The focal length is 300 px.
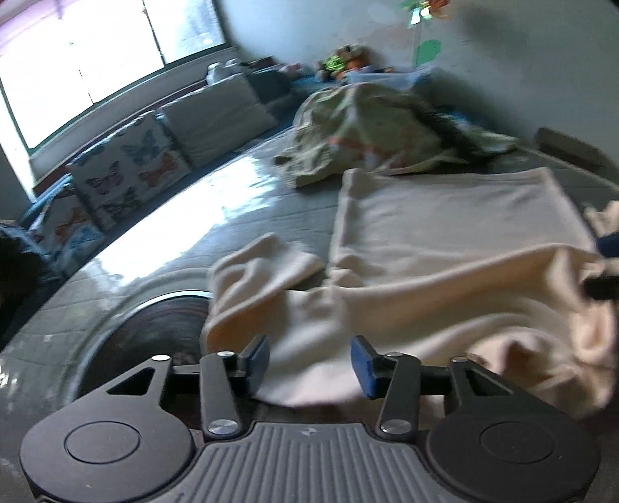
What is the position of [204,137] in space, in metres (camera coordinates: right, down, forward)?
(-0.643, -0.710, 1.651)

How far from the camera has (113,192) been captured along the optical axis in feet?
4.501

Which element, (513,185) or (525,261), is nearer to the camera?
(525,261)

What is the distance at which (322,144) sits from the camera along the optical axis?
0.417 metres

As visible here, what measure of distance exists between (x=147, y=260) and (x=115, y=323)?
10.9 cm

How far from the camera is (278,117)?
193.1 centimetres

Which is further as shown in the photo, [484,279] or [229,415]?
[484,279]

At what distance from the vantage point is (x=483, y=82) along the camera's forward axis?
116.8cm

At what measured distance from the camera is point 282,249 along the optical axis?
0.301 meters

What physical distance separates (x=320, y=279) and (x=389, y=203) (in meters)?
0.127

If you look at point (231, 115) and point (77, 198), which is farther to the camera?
point (231, 115)

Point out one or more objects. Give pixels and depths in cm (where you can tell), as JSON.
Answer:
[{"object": "grey quilted bed", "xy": [244, 212], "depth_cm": 40.0}, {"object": "cream garment", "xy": [448, 236], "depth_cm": 26.6}, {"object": "wide window", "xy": [100, 56]}]

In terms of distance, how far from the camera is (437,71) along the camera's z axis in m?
1.333

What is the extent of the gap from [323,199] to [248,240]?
0.108 m

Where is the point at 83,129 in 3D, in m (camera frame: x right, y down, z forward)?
(-1.783, -1.004, 1.700)

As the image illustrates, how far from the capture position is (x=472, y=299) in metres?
0.200

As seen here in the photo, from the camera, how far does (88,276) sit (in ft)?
1.308

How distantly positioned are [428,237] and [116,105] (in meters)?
2.586
